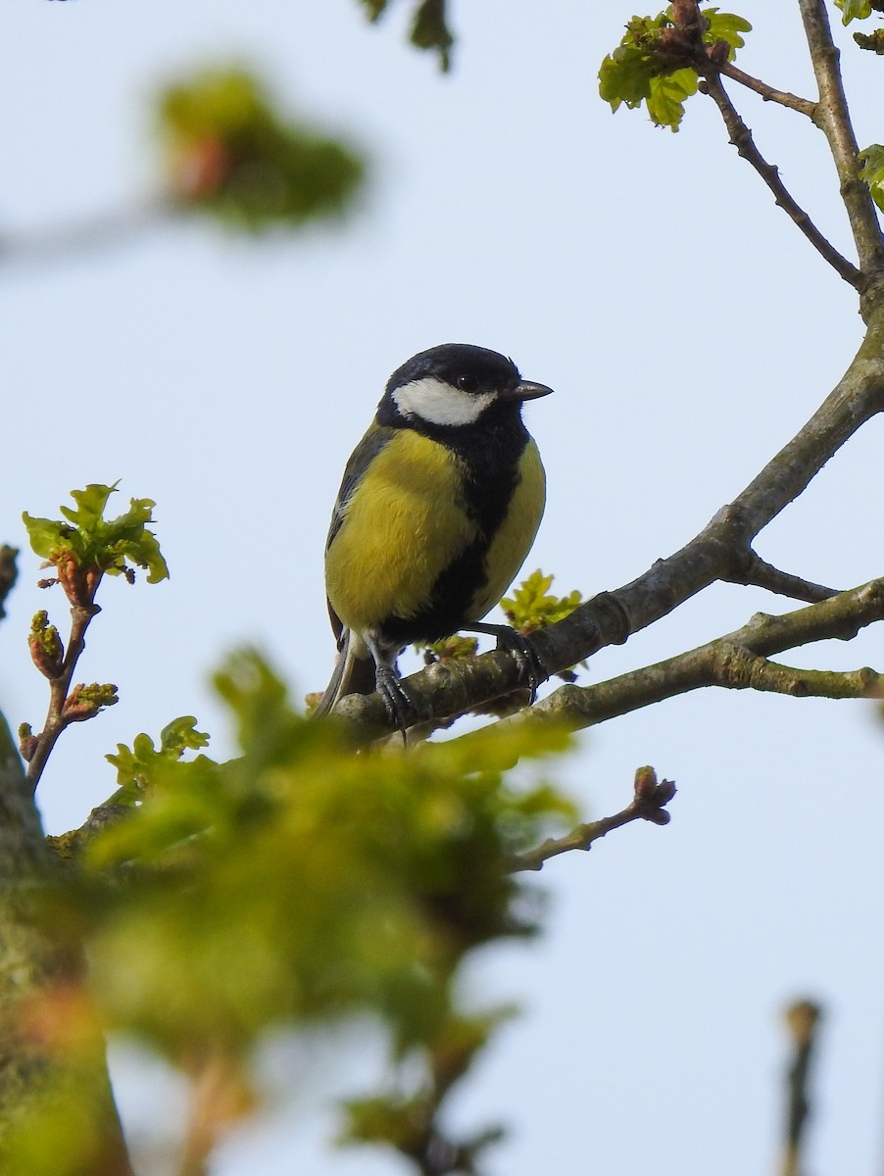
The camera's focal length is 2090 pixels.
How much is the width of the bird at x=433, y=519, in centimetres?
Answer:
5.3
